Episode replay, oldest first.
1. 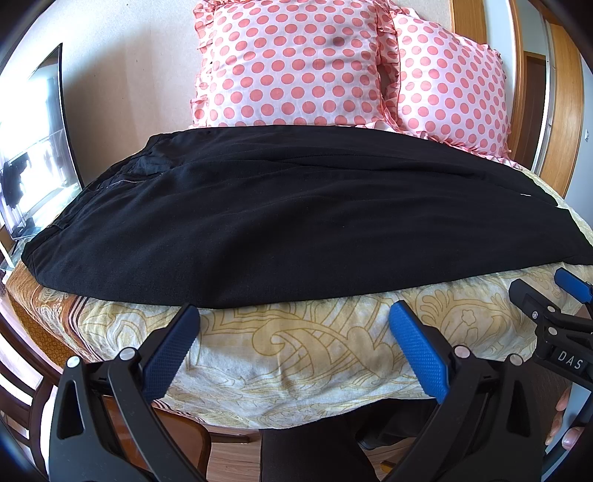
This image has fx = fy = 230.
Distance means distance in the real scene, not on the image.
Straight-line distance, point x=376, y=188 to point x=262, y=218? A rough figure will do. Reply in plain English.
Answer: I'd say 11 cm.
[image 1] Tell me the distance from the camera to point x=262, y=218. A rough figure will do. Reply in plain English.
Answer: I'd estimate 14 cm.
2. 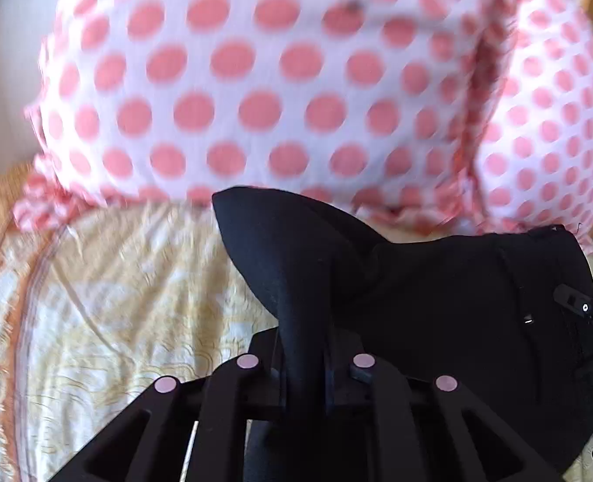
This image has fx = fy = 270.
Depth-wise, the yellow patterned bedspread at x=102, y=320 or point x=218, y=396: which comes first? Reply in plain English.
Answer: Point x=218, y=396 is nearer the lens.
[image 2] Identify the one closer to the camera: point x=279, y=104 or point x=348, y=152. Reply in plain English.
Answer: Point x=279, y=104 is nearer.
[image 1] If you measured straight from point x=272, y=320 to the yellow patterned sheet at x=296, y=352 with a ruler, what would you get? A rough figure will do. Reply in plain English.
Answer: Somewhere around 2 cm.
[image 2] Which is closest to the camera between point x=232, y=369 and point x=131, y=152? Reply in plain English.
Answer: Pretty sure it's point x=232, y=369.
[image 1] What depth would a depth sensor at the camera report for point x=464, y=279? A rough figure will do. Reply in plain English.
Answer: Its depth is about 12 cm.
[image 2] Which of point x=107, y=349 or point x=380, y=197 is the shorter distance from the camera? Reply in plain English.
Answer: Point x=107, y=349 is the nearer one.
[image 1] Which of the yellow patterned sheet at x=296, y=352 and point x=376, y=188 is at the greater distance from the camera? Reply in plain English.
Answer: The more distant is point x=376, y=188.
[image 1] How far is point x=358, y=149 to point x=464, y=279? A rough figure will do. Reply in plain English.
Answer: It's about 20 cm.
